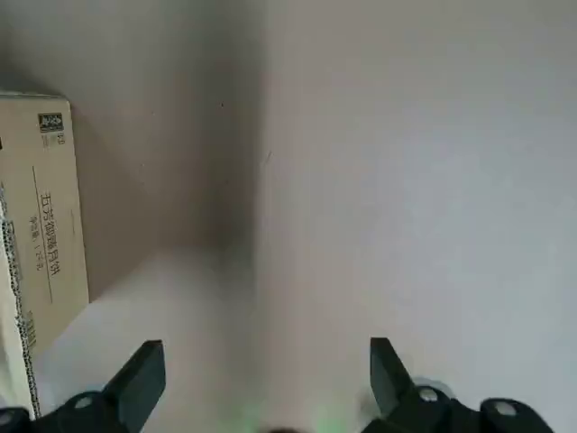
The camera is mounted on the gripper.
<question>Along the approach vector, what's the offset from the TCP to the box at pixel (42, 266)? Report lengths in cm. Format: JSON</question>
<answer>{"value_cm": 30.1}</answer>
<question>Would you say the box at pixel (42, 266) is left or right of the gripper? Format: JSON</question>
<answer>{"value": "left"}</answer>
